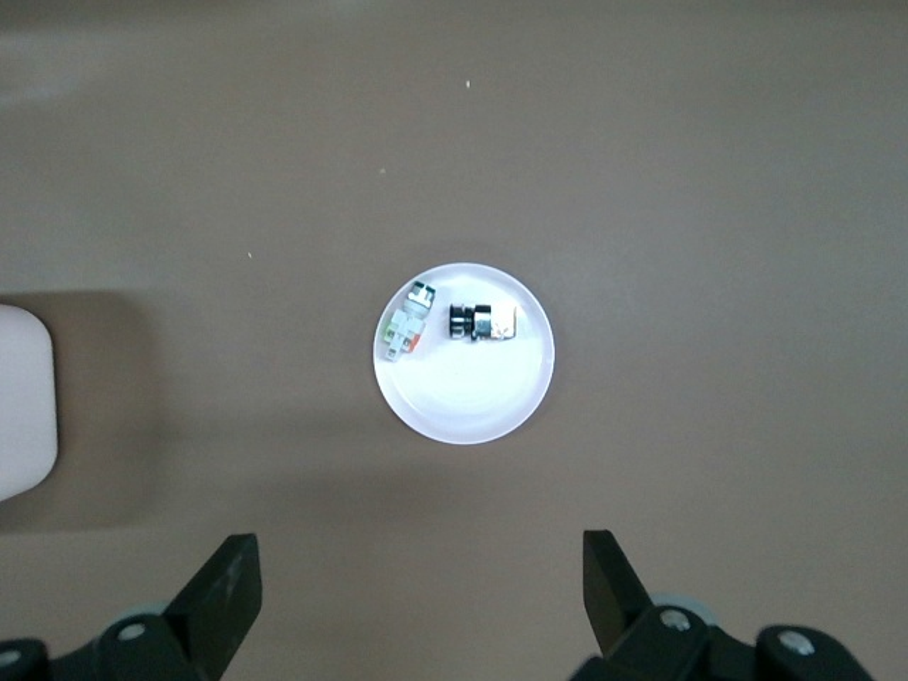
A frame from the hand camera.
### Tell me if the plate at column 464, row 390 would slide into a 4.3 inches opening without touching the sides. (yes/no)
no

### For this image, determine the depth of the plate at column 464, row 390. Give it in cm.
57.5 centimetres

